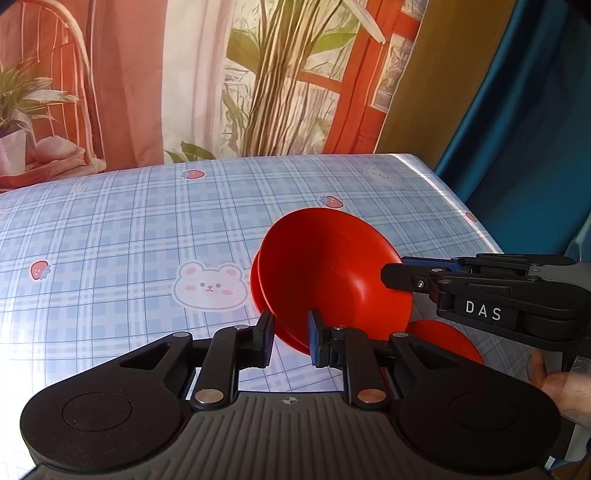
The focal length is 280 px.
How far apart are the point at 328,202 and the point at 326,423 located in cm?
32.2

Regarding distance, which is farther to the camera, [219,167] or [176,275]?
[219,167]

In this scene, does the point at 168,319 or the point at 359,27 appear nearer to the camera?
the point at 168,319

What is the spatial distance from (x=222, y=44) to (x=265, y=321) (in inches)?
15.38

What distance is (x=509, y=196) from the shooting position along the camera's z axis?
1.250ft

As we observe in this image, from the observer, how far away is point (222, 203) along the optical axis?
1.039 feet

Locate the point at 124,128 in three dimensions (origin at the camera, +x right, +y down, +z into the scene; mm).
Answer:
(-276, -201, 368)

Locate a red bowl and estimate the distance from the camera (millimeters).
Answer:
(332, 269), 215 millimeters

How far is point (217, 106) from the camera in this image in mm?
392

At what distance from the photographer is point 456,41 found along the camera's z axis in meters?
0.389

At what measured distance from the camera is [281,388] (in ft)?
0.648

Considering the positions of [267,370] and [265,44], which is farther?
[265,44]

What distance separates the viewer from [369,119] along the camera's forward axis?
1.506ft

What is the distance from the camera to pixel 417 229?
1.181 feet

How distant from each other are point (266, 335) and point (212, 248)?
0.181m

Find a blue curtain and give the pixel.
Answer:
(524, 129)

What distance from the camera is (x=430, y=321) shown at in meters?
0.203

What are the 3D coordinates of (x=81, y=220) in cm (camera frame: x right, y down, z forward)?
(-24.3, -3.3, 25.4)

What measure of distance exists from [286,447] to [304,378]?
0.176 meters
